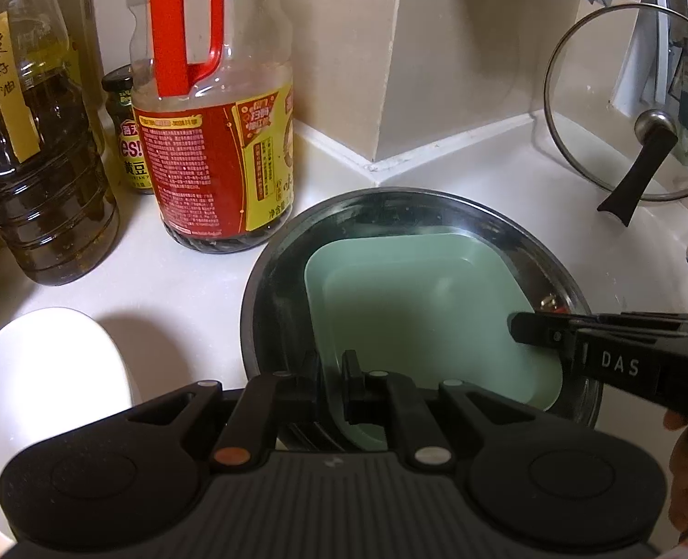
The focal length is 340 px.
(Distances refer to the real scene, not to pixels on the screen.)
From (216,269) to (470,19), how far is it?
286mm

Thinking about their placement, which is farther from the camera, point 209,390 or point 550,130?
point 550,130

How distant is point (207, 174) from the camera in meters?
0.19

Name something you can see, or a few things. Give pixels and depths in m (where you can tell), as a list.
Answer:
- glass lid (627, 122)
- steel round plate (291, 251): 0.200 m
- green square plate (425, 306): 0.213 m
- sauce bottle (213, 159): 0.185 m
- white bowl (43, 365)

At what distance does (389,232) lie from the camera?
23.7cm

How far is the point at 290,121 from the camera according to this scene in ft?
0.70

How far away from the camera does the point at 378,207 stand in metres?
0.23

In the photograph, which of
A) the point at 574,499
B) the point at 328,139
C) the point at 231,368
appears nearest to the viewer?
the point at 574,499

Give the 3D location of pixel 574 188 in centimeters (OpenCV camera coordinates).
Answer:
(33.7, -13.0, 40.5)

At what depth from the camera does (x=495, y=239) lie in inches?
9.06

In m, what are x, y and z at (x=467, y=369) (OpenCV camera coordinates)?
(0.073, 0.053, 0.188)

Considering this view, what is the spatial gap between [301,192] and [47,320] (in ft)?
0.76

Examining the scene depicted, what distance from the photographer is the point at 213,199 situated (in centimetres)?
20.7

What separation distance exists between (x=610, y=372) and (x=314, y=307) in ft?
0.52

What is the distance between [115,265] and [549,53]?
0.58 metres

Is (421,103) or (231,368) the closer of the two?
(231,368)

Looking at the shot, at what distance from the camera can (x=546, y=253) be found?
211 millimetres

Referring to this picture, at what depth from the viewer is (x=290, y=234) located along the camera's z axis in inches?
7.90
